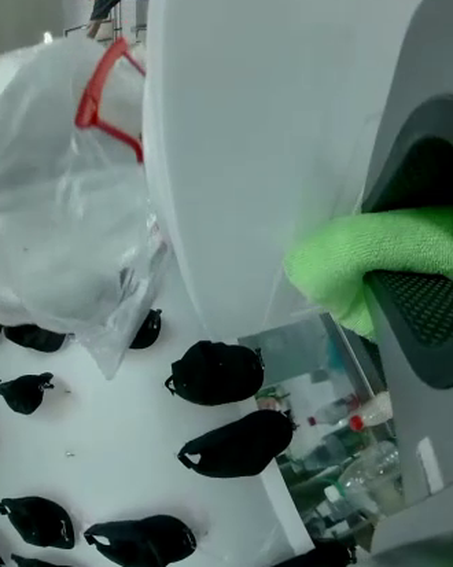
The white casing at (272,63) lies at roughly 3.4 centimeters from the camera.
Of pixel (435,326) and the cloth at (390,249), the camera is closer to pixel (435,326).
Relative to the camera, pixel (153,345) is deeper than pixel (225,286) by 50.2 centimeters.
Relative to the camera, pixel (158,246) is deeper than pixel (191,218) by 9.4 centimeters.
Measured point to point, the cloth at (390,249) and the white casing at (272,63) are 8.7 centimeters apart.
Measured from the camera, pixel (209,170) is 5.8 centimeters away.
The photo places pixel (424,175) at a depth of 5.1 centimeters.
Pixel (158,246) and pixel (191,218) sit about 10.3 centimeters from each other.
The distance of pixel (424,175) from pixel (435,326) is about 5.9 centimeters.
